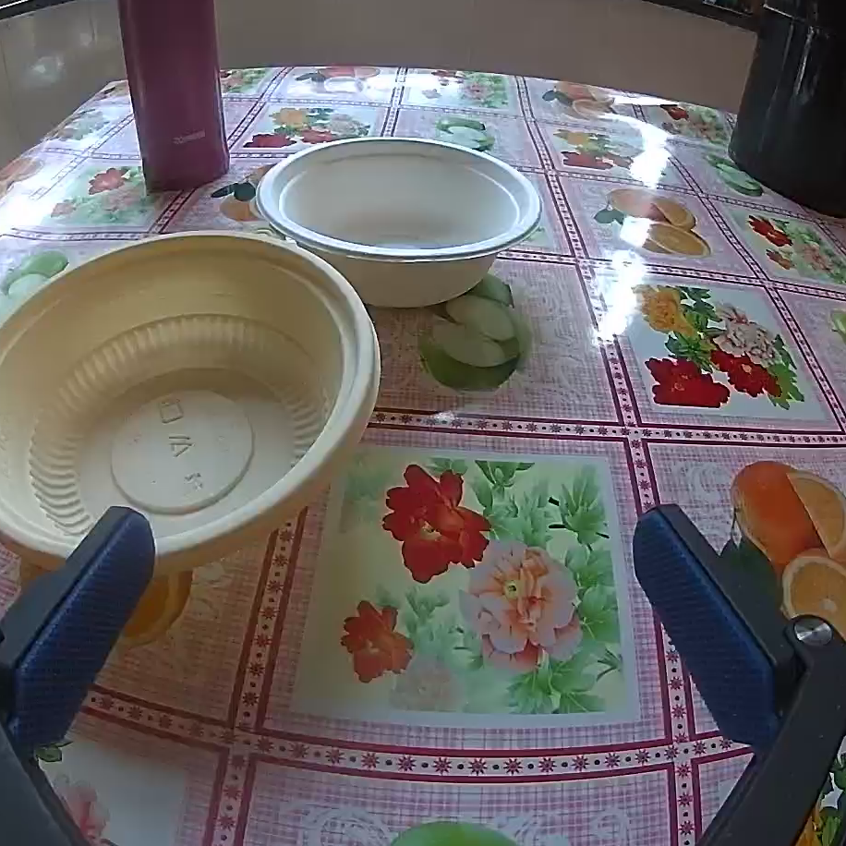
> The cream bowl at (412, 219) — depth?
11.9 in
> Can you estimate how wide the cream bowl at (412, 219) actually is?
4.5 in
